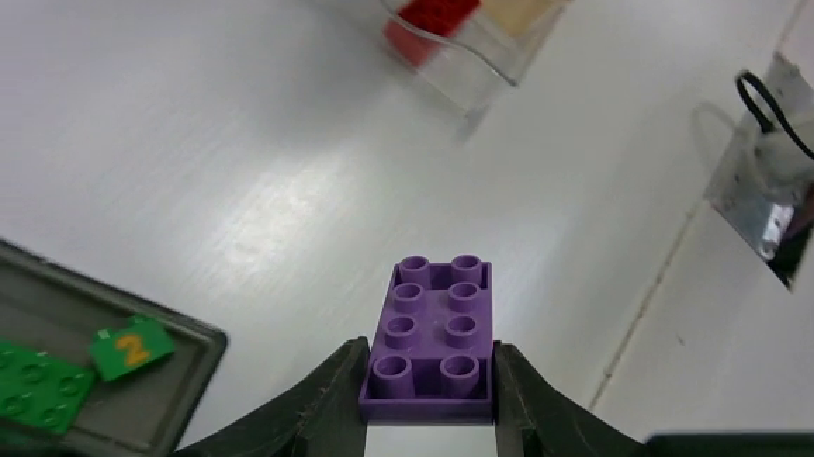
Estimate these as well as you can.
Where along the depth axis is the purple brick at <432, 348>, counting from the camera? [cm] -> 14.0 cm
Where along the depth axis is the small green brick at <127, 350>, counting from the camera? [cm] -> 25.7 cm
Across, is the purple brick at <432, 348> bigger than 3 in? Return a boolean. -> False
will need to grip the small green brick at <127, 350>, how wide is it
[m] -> 0.020 m
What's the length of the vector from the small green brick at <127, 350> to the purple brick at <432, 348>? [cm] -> 19.0 cm
